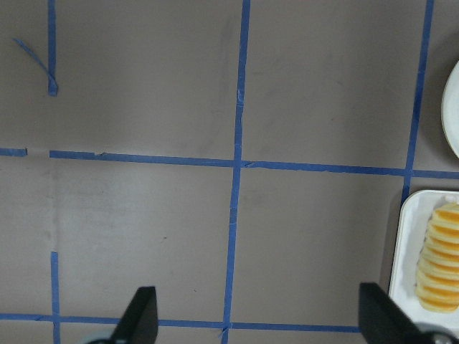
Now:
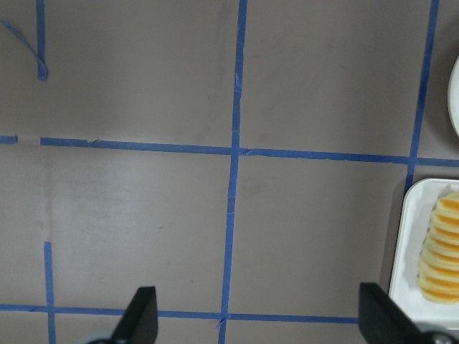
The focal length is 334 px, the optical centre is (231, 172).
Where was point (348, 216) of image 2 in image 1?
[347, 227]
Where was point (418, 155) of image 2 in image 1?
[414, 168]
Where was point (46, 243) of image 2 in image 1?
[53, 253]
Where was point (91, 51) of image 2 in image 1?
[100, 68]
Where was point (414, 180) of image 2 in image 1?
[410, 192]
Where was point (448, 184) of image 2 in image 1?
[443, 195]
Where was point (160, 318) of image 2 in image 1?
[163, 327]
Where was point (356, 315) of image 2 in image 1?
[355, 324]
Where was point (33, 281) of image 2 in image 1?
[39, 290]
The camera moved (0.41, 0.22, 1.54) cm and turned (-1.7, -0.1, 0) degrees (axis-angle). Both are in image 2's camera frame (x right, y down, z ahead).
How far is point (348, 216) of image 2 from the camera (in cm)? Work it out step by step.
Match in image 1: (347, 227)
Lens distortion: small
Corrected for the turn = (347, 227) rotated by (1.7, 0.1, 0) degrees = (347, 217)
Shift in x = 347 - 348 = -1 px, too small to triangulate
Depth by eye ≈ 46.1 cm
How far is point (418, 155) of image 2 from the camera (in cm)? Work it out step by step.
Match in image 1: (414, 168)
Lens distortion: small
Corrected for the turn = (414, 168) rotated by (1.7, 0.1, 0) degrees = (415, 158)
Shift in x = 415 - 418 = -3 px, too small to triangulate
Depth by eye ≈ 44.7 cm
